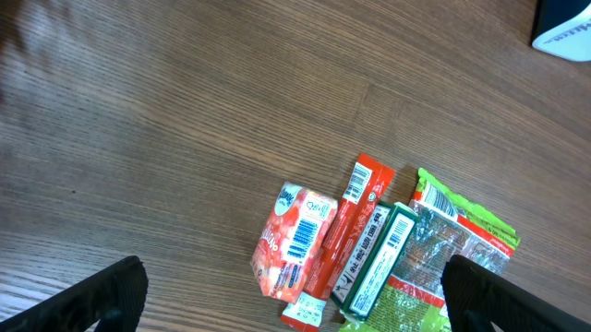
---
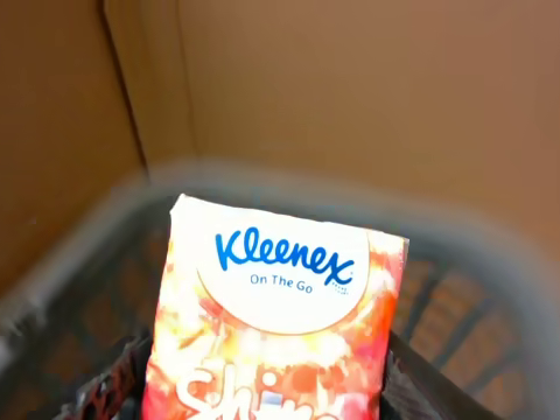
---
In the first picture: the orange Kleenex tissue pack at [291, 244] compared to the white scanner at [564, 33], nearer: The orange Kleenex tissue pack.
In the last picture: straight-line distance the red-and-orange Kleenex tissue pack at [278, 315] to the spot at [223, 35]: 45.4 cm.
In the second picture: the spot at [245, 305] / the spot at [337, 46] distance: 40.7 cm.
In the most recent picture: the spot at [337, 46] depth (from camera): 42.4 cm.
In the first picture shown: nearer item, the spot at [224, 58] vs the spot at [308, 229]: The spot at [308, 229].
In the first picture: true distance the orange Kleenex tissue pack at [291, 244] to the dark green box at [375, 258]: 7.8 cm.
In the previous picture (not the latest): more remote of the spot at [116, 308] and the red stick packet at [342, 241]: The red stick packet at [342, 241].
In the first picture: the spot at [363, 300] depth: 22.8 cm.
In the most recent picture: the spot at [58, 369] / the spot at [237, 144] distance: 38.5 cm.
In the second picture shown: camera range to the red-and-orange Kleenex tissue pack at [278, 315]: 7.7 cm.
